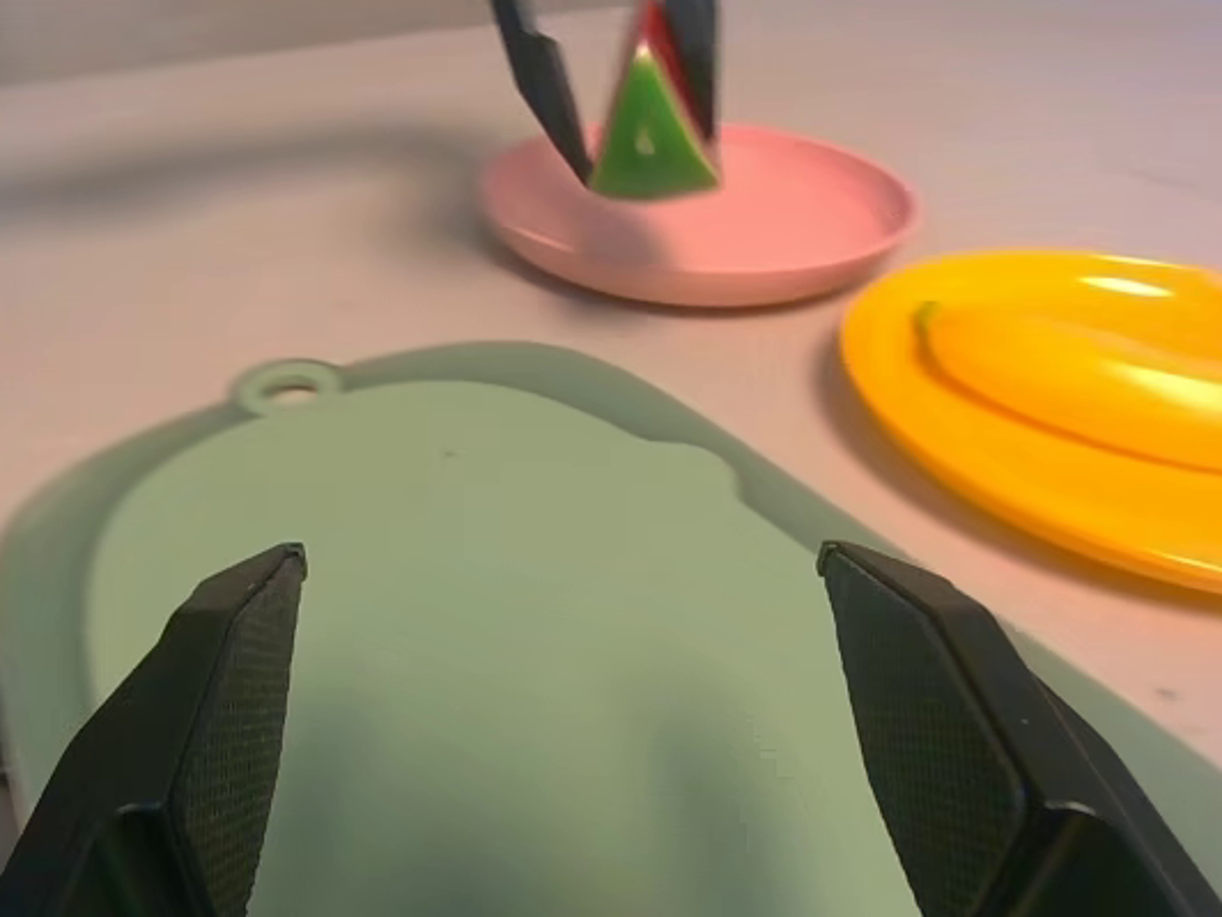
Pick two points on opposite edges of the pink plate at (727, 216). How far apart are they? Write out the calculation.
True span ≈ 18.1 cm
Endpoints: (488, 216), (915, 216)
Span in pixels = 915 - 488 = 427 px
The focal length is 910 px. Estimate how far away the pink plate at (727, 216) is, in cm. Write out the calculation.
Distance = focal length · true span / span in pixels = 910 · 18.1 / 427 = 38.6 cm
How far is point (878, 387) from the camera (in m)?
0.29
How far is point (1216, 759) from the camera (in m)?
0.20
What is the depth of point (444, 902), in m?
0.18
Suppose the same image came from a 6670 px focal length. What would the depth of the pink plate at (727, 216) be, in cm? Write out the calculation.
Distance = focal length · true span / span in pixels = 6670 · 18.1 / 427 = 282.7 cm
